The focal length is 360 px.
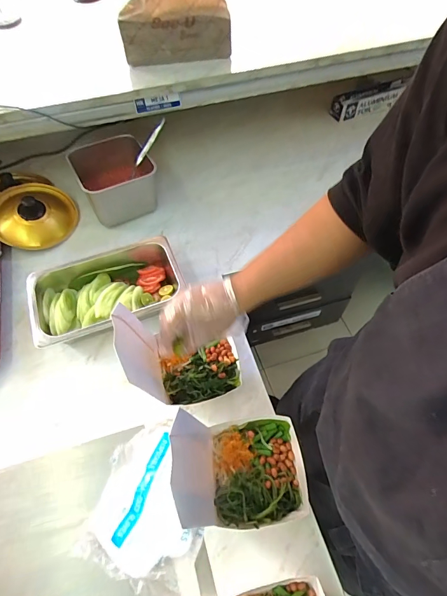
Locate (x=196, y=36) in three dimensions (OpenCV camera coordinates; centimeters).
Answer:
(-5.5, -52.3, 71.8)

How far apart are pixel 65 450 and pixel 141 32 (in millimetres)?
759

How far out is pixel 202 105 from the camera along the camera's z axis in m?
0.786

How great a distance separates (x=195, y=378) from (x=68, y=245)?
15.86 inches

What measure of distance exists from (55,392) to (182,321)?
283mm

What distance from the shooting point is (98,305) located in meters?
0.614

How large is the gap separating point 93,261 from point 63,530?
424mm

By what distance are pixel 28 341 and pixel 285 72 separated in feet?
2.458

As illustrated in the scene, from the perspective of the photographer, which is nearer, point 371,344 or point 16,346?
point 371,344

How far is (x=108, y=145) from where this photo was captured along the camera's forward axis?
30.24 inches

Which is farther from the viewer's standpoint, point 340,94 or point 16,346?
point 340,94

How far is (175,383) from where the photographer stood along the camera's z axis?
0.557m

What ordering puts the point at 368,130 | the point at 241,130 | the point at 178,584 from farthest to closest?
the point at 368,130 → the point at 241,130 → the point at 178,584

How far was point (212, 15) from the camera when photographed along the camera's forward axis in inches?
26.94

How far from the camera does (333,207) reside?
425 mm

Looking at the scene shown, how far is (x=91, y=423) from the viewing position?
1.805ft

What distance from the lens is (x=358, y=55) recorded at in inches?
31.15

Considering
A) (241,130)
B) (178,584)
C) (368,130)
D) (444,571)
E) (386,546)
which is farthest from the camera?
(368,130)

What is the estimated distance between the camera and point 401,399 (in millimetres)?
245

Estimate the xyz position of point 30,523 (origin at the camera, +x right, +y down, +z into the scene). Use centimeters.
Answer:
(-26.5, 30.9, 47.9)

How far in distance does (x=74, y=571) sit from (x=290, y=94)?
1000 millimetres

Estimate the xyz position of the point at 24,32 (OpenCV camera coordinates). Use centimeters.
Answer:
(-47.8, -63.7, 85.3)

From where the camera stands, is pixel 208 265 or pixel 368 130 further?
pixel 368 130
